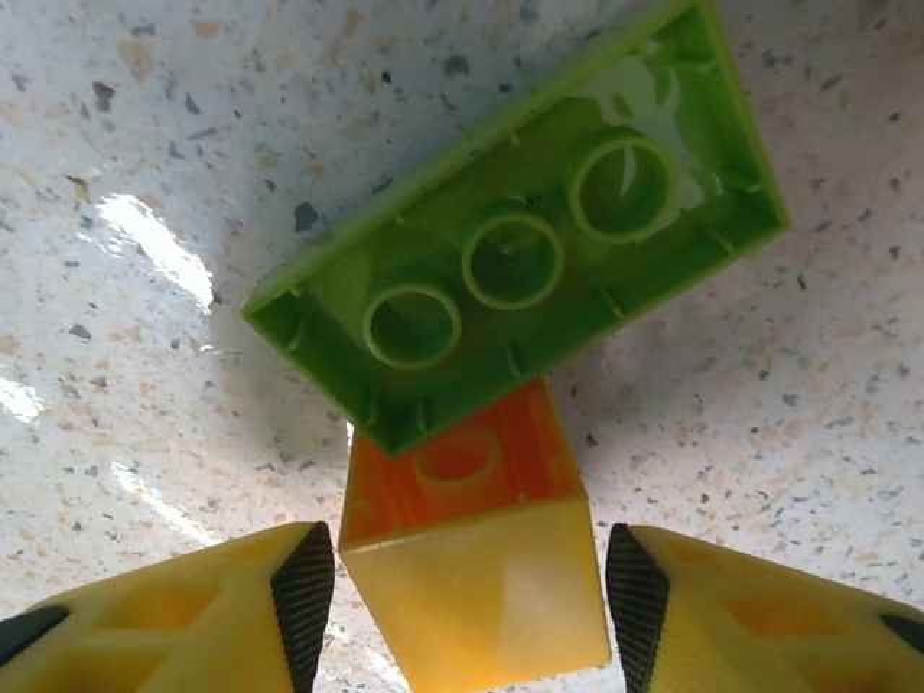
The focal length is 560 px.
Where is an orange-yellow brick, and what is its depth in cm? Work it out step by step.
Position in the image: (469, 578)
Edge pixels: (356, 585), (589, 517)
Size in pixels = sqrt((589 - 356)^2 + (585 - 517)^2) = 243 px
Physical size ≈ 3.1 cm
Distance from the camera = focal length * physical size / size in pixels = 560 * 3.1 / 243 = 7.1 cm
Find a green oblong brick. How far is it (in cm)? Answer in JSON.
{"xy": [520, 260], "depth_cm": 7.7}
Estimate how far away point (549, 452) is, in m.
0.074
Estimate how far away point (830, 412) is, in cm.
10.6
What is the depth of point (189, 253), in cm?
8.0
